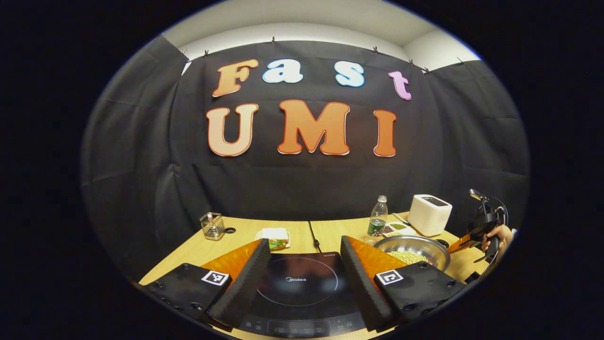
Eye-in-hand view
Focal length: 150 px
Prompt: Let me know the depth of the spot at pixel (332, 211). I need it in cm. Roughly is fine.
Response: 74 centimeters

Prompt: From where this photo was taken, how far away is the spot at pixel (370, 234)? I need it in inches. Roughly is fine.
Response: 18 inches

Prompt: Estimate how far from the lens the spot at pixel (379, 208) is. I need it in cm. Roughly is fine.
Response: 45 centimeters

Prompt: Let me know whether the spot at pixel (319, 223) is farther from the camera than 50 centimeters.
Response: yes

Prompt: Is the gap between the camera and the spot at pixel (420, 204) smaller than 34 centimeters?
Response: no

